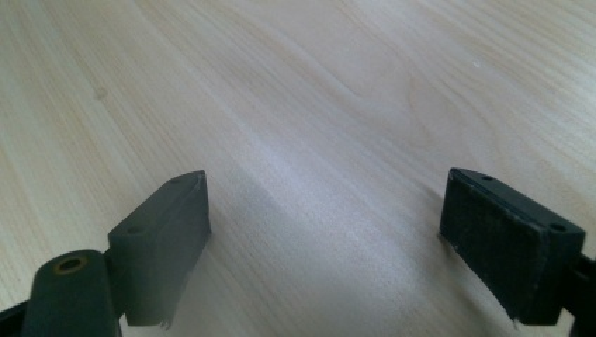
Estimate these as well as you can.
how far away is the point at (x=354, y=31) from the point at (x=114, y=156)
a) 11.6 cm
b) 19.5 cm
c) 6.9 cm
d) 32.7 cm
a
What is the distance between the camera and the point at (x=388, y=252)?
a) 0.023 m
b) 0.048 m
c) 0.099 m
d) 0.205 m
c
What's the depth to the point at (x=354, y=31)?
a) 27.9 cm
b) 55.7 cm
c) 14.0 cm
c
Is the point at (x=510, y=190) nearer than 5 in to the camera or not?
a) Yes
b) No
a
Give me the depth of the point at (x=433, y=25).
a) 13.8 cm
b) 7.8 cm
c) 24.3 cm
a
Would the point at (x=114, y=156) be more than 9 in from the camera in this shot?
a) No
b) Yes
a
